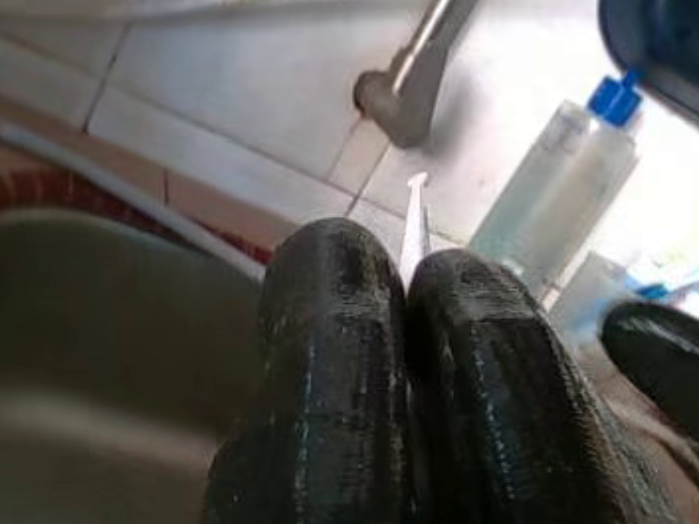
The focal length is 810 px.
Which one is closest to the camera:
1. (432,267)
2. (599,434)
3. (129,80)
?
(599,434)

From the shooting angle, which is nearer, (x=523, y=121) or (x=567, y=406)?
(x=567, y=406)

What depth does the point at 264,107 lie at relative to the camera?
0.525 meters

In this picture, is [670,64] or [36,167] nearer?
[36,167]

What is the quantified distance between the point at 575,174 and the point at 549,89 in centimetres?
7.5

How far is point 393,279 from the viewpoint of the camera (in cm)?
8.7

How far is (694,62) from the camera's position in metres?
0.539

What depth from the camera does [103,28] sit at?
1.553ft

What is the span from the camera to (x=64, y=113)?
0.492 metres

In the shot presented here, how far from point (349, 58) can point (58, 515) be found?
1.087 ft

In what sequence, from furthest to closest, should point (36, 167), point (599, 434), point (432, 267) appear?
point (36, 167)
point (432, 267)
point (599, 434)

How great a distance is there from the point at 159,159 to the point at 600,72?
0.326 m

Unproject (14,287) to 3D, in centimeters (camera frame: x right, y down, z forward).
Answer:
(-17.6, 1.3, 41.4)

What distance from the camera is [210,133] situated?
20.62 inches

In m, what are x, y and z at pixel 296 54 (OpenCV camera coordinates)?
(-0.035, -0.137, 0.514)

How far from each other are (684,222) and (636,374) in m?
0.496

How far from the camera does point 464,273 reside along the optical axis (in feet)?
0.273

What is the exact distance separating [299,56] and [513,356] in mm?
472

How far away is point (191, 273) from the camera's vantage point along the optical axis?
46.4cm

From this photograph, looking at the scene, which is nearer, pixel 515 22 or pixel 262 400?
pixel 262 400

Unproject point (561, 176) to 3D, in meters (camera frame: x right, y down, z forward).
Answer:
(0.145, -0.059, 0.542)

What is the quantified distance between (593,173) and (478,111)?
0.302ft

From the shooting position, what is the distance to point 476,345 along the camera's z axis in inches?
2.75
